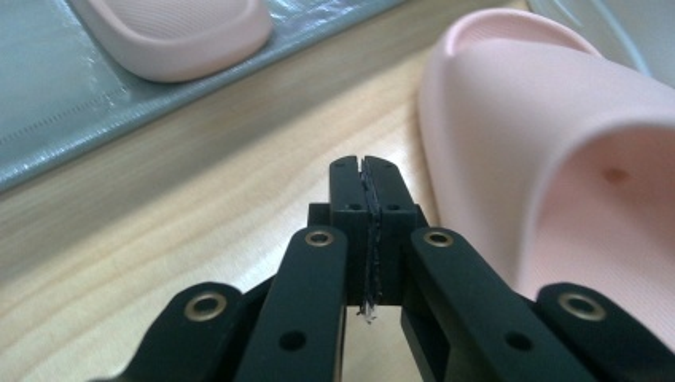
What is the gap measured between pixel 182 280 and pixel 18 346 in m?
0.061

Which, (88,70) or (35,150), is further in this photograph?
(88,70)

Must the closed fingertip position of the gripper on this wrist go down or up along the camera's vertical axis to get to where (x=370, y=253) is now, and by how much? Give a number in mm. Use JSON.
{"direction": "down", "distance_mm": 19}

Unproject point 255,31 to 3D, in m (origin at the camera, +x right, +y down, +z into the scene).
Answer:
(-0.044, -0.086, 0.185)

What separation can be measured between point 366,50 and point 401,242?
176 mm

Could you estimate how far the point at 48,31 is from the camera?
0.209 m

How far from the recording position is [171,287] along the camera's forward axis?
0.143 metres

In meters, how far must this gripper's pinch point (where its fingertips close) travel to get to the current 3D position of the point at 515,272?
0.064

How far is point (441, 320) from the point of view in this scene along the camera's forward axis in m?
0.058

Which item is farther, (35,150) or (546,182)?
(35,150)

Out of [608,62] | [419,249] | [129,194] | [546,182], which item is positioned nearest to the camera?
[419,249]

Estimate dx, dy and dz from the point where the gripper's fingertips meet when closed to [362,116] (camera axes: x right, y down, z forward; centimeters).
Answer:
(0.9, -3.7, 8.7)

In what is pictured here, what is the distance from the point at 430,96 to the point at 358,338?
11.9 cm

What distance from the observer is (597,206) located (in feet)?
0.497

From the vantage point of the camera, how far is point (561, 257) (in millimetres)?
142

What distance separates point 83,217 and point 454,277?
16.5 cm

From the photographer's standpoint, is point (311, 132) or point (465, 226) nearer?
point (465, 226)

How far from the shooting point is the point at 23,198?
0.158m

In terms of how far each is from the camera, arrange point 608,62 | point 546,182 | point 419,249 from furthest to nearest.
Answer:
point 608,62 → point 546,182 → point 419,249

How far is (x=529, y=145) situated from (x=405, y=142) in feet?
0.283

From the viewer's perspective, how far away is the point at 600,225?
5.78 inches

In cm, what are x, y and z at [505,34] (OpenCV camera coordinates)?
(9.0, -8.4, 18.4)

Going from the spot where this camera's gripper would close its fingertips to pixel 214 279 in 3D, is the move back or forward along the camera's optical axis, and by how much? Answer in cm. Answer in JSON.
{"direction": "forward", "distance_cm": 3.8}

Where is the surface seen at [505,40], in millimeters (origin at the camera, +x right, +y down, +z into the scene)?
(72, -65, 148)

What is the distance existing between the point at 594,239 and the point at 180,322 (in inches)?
6.33

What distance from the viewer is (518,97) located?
0.117 meters

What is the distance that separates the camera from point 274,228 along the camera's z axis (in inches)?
6.25
